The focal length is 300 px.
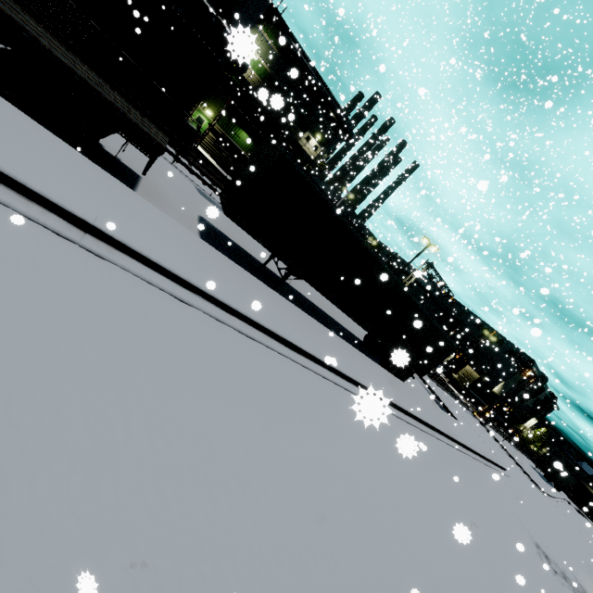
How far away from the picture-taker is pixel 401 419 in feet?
37.5

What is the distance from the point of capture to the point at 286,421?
5500 mm

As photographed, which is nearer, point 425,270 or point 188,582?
point 188,582

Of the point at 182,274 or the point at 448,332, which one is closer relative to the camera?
the point at 182,274

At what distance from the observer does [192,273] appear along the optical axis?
20.7 ft

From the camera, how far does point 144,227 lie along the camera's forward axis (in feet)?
20.7

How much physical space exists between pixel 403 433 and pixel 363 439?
3778 millimetres

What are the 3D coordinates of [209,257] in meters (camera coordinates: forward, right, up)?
(7.97, -2.33, 1.06)

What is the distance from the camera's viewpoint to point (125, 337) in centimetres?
403

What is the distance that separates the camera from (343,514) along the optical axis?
4.72 m

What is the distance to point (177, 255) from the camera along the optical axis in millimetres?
6520

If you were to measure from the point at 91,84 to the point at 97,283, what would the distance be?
19.2ft

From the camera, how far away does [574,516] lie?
142ft

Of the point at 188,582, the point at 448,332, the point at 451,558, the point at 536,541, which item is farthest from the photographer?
the point at 448,332

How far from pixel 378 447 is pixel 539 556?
10.9 m

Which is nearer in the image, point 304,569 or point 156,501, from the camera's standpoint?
point 156,501

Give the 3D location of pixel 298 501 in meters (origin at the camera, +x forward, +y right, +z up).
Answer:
(4.21, 0.03, -2.91)

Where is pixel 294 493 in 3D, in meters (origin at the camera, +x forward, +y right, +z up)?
(4.26, -0.03, -2.83)

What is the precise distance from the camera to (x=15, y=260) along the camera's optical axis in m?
3.62

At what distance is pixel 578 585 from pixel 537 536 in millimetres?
1981

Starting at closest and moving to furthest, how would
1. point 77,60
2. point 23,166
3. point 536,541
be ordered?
point 23,166
point 77,60
point 536,541

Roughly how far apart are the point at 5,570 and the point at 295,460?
3588mm

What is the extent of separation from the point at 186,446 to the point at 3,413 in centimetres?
174
